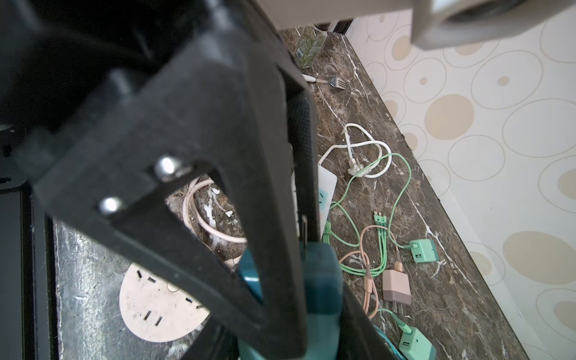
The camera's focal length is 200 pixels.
Picture a shutter sliding up over the image from the bottom. Which gets covered first: the plug at (424, 254) or the bottle at (307, 51)? Answer: The plug
Counting the plug at (424, 254) and the bottle at (307, 51), how many lie further right in the image than the bottle at (307, 51): none or one? Answer: One
Discarding the one that sits higher in the picture, which of the bottle at (307, 51) or the plug at (424, 254) is kept? Answer: The plug
From the camera's view, which side of the plug at (424, 254) should you push, right or left, to slide it toward the bottle at (307, 51)? Answer: Right
